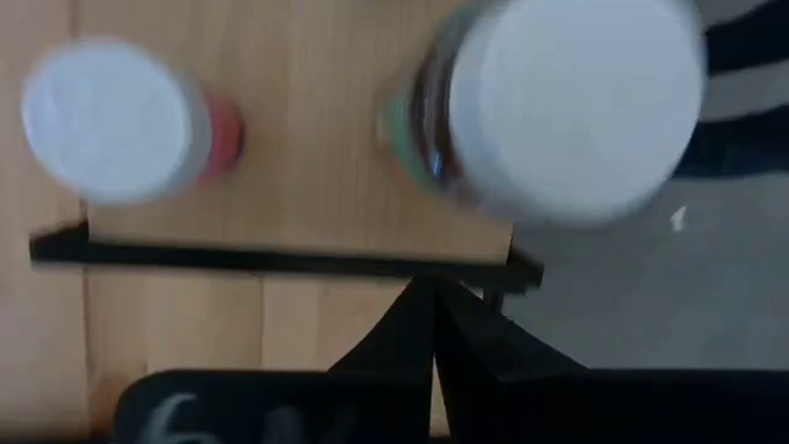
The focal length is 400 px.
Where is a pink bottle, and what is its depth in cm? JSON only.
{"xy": [111, 117], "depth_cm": 10.2}
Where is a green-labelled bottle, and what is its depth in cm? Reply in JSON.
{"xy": [573, 105], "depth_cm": 8.6}
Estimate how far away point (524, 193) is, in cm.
9.1
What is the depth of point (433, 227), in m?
0.208
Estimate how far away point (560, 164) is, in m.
0.089
